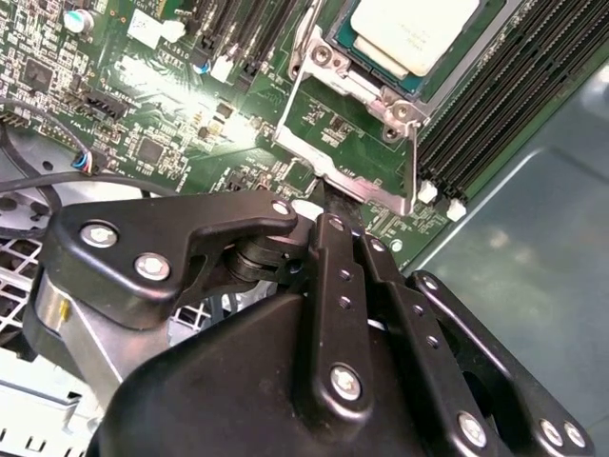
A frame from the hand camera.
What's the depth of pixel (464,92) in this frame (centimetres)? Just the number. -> 18.0
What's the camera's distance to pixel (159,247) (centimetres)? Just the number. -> 7.5
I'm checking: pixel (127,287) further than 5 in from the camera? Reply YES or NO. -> NO
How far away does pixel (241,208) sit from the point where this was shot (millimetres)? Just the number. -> 104
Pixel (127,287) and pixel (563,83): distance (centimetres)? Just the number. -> 20.6
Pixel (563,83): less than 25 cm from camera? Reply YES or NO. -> YES
